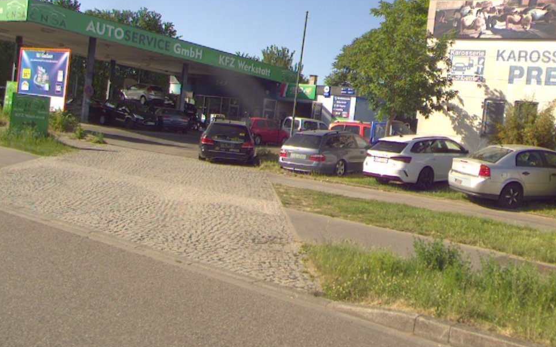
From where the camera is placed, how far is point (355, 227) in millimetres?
9804

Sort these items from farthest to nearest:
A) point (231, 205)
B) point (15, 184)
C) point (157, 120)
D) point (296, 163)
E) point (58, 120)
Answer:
point (157, 120) → point (58, 120) → point (296, 163) → point (15, 184) → point (231, 205)

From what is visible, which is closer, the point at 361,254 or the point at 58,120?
the point at 361,254

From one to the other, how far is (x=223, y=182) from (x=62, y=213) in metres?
5.24

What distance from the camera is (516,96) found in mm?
17980

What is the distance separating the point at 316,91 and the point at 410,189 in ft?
86.2

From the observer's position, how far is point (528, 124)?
15.9 m

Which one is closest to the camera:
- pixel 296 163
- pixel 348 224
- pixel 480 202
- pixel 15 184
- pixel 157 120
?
pixel 348 224

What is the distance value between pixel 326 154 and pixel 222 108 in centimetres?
3145

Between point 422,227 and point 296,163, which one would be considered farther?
point 296,163

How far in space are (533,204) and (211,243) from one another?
930 centimetres

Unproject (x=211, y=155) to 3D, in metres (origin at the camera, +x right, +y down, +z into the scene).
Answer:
(-2.07, -0.58, 19.20)

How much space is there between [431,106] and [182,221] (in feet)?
34.7

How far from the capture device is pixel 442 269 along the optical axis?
6.72 m

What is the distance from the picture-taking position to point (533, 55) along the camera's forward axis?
17.6 metres

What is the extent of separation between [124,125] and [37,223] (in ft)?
84.0

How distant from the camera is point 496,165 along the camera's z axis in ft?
42.9

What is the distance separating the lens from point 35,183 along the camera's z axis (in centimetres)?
1269

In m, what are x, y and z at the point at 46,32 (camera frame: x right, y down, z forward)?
(-12.63, -7.57, 34.16)

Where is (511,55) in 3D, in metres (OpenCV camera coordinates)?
(7.75, -3.79, 18.10)

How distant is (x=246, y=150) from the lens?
19.2 m

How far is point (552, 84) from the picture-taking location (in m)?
17.2

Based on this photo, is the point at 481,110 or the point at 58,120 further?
the point at 58,120
